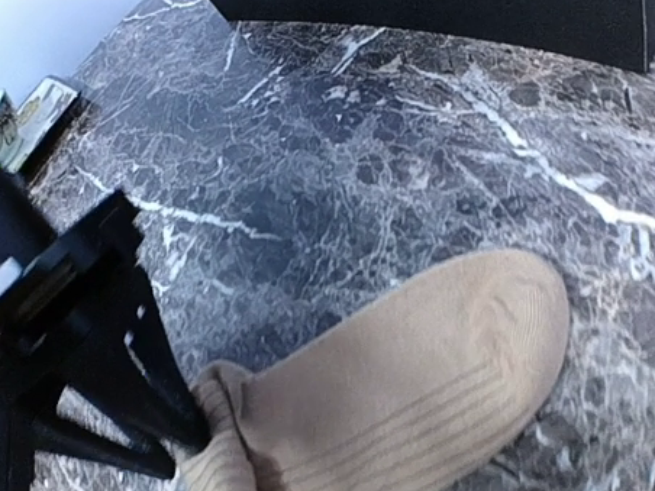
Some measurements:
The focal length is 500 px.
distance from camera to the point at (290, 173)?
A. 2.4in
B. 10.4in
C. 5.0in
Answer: B. 10.4in
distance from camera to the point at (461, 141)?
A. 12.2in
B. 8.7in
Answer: B. 8.7in
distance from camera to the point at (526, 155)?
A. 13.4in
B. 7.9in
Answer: B. 7.9in
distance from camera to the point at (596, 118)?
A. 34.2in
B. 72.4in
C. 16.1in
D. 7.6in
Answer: D. 7.6in
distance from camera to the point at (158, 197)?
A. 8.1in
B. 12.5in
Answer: B. 12.5in
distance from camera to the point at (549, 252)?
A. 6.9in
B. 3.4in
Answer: A. 6.9in
